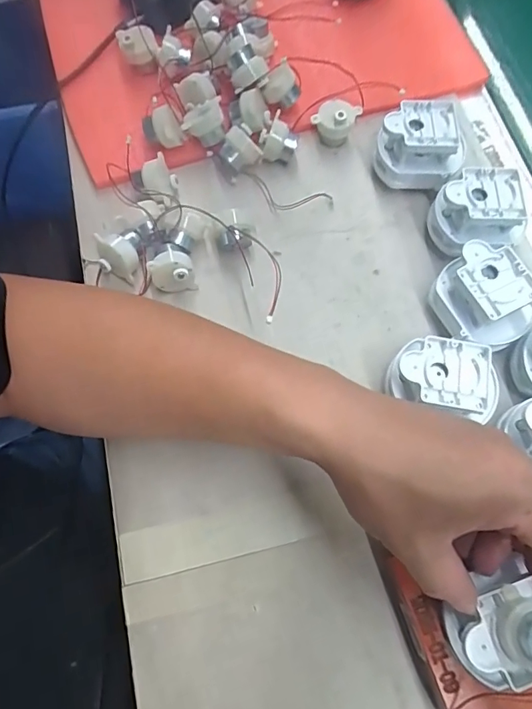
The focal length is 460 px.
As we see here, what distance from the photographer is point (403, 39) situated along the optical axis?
507mm

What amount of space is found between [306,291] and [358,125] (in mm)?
169

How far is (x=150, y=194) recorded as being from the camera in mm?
350

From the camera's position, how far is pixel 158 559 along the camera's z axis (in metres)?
0.293

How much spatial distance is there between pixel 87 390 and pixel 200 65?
30.3cm

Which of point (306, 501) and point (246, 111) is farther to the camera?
point (246, 111)

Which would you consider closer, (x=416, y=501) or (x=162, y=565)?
(x=416, y=501)

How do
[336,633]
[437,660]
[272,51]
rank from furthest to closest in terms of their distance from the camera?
1. [272,51]
2. [336,633]
3. [437,660]

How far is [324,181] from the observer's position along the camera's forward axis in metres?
0.387

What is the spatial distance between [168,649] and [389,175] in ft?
1.220

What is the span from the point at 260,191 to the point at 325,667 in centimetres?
34.3

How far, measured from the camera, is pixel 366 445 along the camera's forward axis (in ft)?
0.679

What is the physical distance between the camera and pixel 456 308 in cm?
32.5

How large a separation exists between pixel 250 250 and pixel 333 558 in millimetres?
234

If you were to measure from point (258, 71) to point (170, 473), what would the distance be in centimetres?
31.7

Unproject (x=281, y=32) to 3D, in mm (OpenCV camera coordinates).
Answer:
(14, -292, 413)

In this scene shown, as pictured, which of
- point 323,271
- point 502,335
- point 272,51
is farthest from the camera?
point 272,51

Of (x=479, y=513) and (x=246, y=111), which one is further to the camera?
(x=246, y=111)

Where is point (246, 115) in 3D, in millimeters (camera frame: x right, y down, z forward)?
(-15, -193, 368)

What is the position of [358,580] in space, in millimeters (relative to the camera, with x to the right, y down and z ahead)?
(58, 143, 287)

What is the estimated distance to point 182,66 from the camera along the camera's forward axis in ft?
1.254

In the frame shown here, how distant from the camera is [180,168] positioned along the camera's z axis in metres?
0.393

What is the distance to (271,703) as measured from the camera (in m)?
0.272
